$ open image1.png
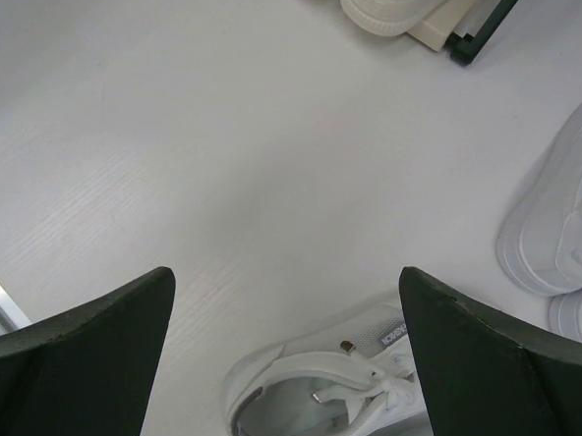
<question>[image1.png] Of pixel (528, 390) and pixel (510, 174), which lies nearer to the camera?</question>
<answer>pixel (528, 390)</answer>
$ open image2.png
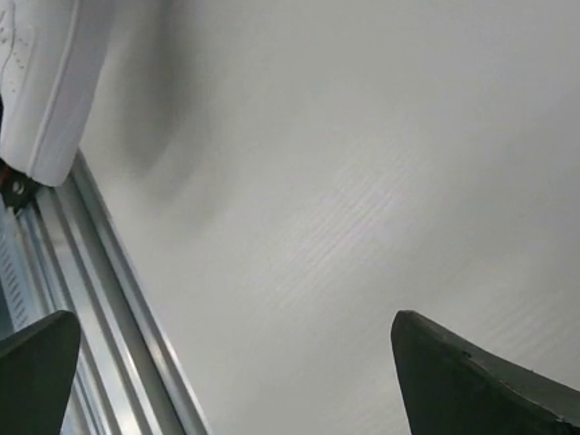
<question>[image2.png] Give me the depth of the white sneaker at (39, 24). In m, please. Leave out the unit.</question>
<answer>0.351</answer>
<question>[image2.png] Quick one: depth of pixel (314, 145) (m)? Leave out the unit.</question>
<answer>0.368</answer>
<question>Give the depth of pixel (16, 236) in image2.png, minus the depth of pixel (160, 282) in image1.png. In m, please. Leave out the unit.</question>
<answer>0.420</answer>
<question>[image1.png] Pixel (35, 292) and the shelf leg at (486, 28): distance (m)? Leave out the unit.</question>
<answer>0.481</answer>
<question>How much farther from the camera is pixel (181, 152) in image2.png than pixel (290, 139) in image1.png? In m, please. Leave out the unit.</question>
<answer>0.068</answer>
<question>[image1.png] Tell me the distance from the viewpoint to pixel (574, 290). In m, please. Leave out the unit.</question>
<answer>0.301</answer>
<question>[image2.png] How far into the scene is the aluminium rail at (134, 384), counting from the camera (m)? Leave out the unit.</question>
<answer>0.404</answer>
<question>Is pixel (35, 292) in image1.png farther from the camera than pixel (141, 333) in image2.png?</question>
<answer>No</answer>
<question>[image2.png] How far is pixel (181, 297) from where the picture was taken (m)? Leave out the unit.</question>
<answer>0.399</answer>
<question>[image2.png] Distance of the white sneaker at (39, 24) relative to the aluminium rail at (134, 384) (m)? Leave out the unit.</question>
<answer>0.273</answer>
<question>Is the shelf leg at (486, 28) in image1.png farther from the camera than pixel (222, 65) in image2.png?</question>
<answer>No</answer>
